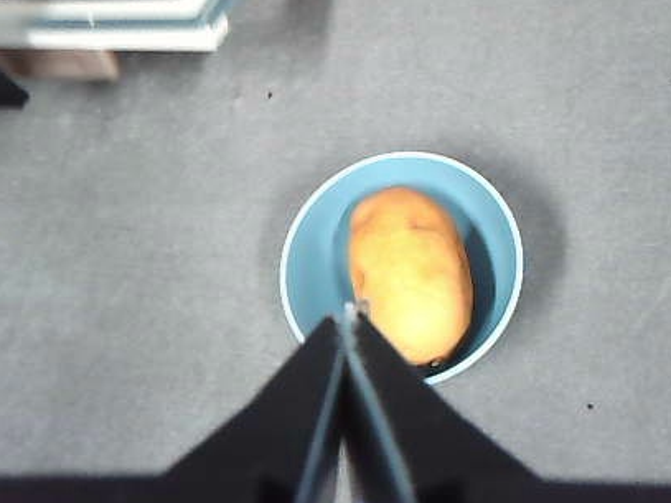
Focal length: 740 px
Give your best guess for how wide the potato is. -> 58 mm
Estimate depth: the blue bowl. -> Depth: 371 mm.
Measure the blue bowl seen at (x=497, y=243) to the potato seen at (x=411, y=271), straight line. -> ~51 mm
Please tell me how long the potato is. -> Around 92 mm long.
